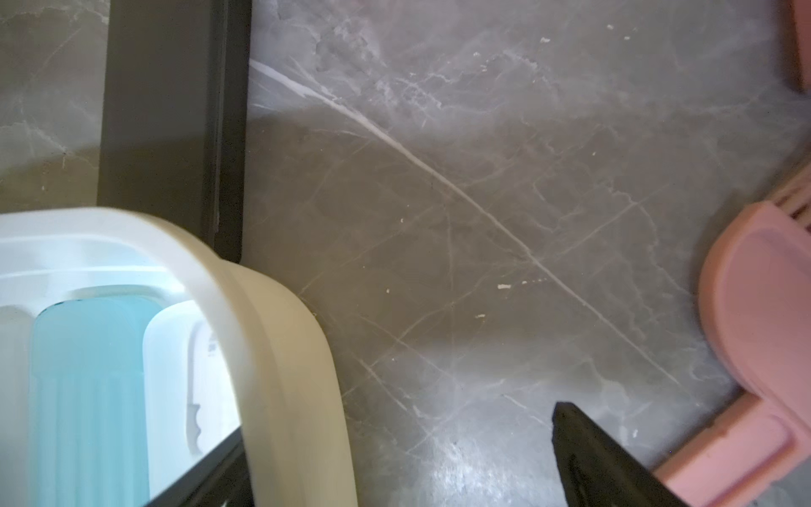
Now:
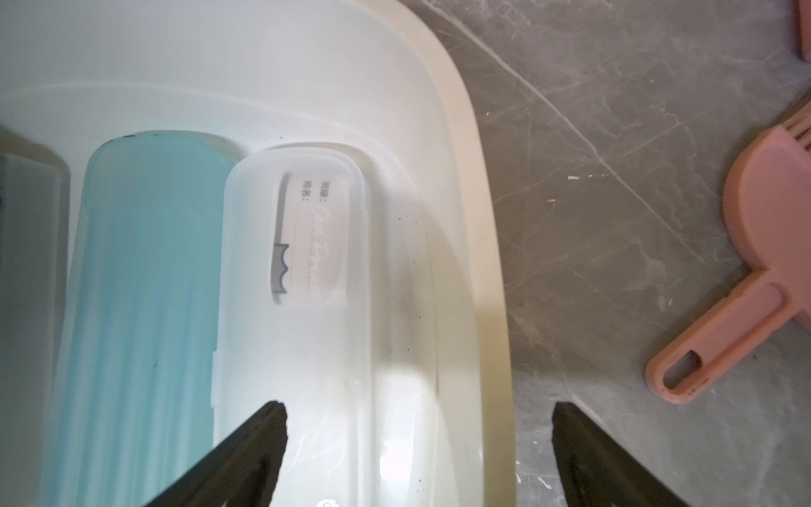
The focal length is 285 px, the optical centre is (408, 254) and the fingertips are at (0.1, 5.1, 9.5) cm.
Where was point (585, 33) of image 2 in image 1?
[507, 106]
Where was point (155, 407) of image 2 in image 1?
out of view
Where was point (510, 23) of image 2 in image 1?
[418, 109]
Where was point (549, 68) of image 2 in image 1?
[467, 156]
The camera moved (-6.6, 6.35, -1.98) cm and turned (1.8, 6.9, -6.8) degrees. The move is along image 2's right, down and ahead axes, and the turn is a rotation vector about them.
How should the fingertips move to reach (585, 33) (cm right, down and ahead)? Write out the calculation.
Same point in image 1: (507, 106)
Lens distortion: small
Corrected for the turn = (507, 106) rotated by (-1.8, -6.9, 6.8) degrees = (484, 132)
Parallax in x = 484 - 585 = -101 px
Pixels from centre = 484 - 408 = 76 px
Depth = (focal length · move right - pixels from centre · move ahead) / parallax = (285 · (-6.6) - 76 · (-1.98)) / (-101) = (-1881 - (-150.48)) / (-101) = -1730.52 / (-101) = 17.1 cm
Right of the camera ≈ 10.7 cm
Down from the camera ≈ -12.4 cm
Offset = (right, down, depth) - fingertips = (10.7, -12.4, 17.1) - (0.1, 5.1, 9.5) = (10.6, -17.5, 7.6) cm
Would closing now pinch that exact spot? no
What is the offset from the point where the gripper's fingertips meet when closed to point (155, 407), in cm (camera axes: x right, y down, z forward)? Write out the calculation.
Same point in image 1: out of view, so can't triangulate
Estimated depth ≈ 14.1 cm
Right of the camera ≈ -12.6 cm
Down from the camera ≈ 7.1 cm
Offset = (right, down, depth) - fingertips = (-12.6, 7.1, 14.1) - (0.1, 5.1, 9.5) = (-12.7, 2.0, 4.6) cm
Would closing now pinch that exact spot? no
